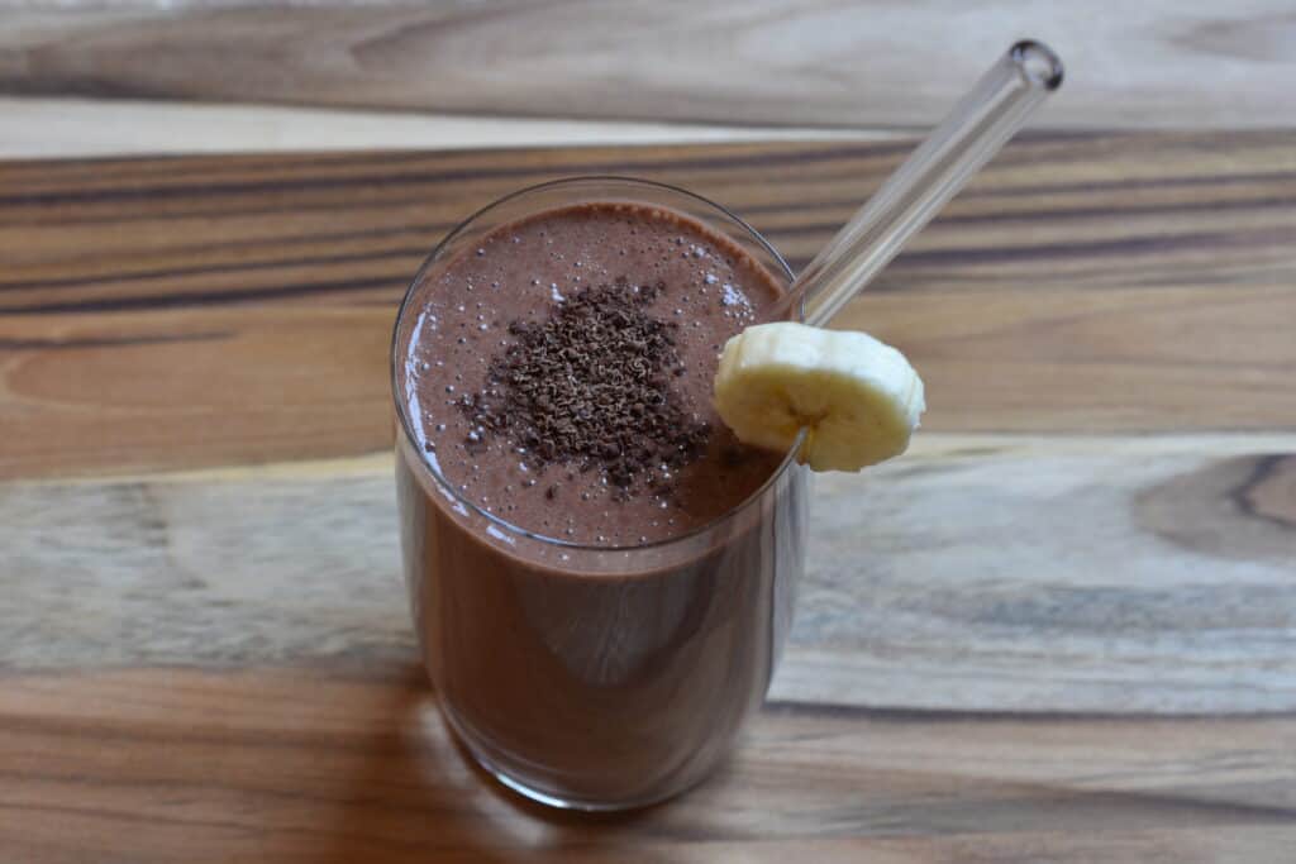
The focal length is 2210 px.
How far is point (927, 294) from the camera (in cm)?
51.9
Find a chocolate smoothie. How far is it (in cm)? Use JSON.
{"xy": [606, 497], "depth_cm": 39.0}
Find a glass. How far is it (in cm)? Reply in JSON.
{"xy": [594, 612], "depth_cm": 39.3}
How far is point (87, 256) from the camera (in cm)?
52.1
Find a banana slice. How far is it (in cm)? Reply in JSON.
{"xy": [819, 394], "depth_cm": 36.6}
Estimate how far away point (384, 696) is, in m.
0.465
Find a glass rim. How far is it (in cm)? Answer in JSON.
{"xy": [499, 520], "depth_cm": 38.0}
